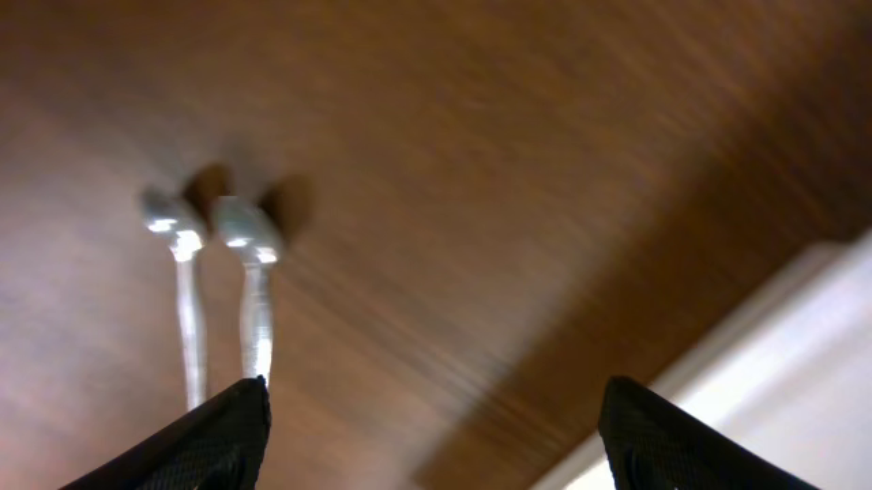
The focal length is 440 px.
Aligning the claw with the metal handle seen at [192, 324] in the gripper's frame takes 13.0 centimetres to the left and 6.9 centimetres down.
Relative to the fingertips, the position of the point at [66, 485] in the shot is lower.
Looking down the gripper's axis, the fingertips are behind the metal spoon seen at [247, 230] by 11.0 centimetres.
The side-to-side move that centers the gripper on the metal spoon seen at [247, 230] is 8.5 centimetres to the left.
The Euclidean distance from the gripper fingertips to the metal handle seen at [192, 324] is 19.1 centimetres.
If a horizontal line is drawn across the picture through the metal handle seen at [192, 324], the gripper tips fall below it.
